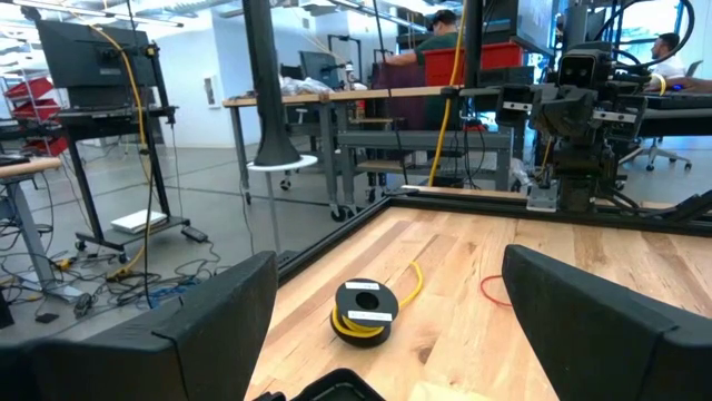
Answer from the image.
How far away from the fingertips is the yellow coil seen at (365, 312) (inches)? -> 10.7 inches
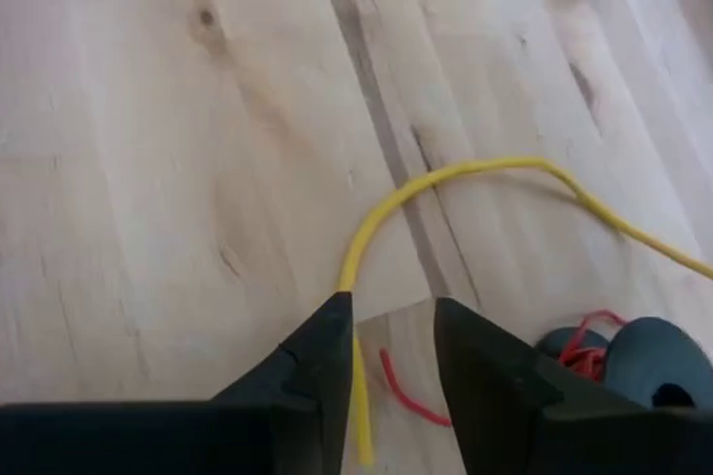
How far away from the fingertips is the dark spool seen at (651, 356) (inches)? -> 3.6 inches
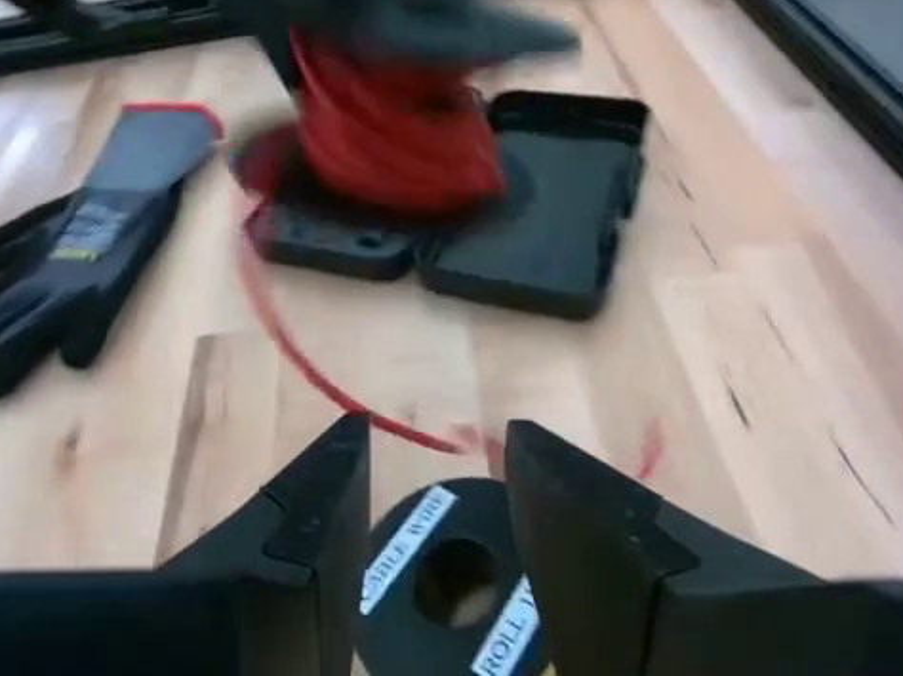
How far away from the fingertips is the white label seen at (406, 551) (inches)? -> 3.6 inches
